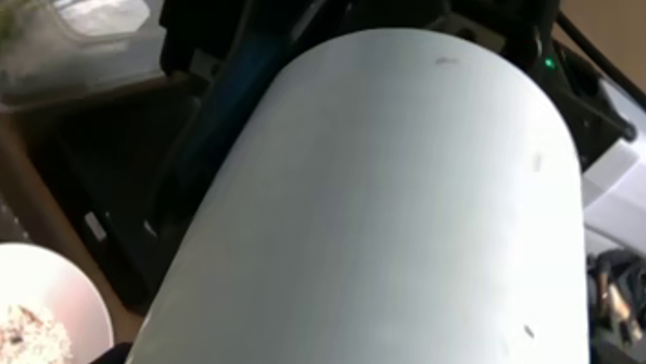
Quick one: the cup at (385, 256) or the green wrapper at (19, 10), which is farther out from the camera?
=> green wrapper
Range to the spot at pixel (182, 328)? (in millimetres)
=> 77
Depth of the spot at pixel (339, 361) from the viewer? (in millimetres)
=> 67
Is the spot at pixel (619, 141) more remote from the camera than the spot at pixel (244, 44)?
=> yes
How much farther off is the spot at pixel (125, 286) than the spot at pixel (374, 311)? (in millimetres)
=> 415
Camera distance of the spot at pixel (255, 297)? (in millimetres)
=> 75
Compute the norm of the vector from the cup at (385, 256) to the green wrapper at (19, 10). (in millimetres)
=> 456
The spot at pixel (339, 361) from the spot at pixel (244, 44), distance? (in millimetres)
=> 69
